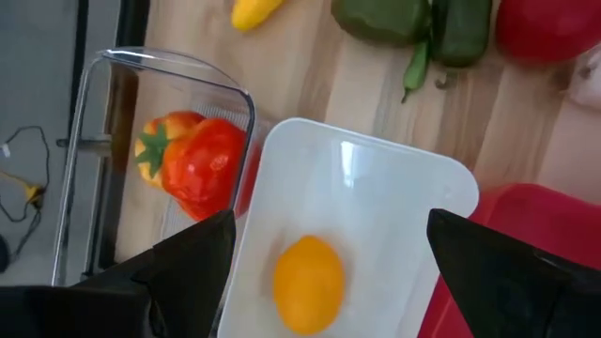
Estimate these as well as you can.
Looking at this photo, what's the depth of the smooth white plastic tray at pixel (376, 216)?
~266 mm
How far off is the orange fruit at pixel (308, 283) from whoever took this picture?
~235 mm
How far is the white basket at pixel (394, 188) from where the picture was taken?
~258 mm
